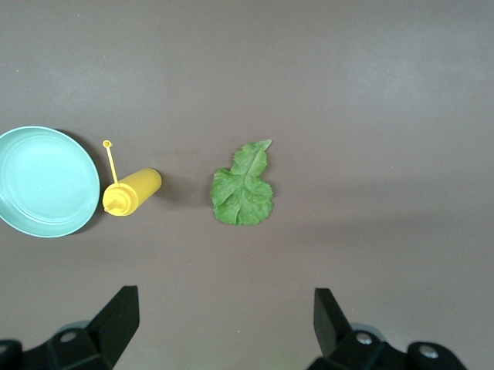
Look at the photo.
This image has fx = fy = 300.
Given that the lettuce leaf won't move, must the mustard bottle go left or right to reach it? right
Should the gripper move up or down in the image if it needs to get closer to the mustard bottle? up
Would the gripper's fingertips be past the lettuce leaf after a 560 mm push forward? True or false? true
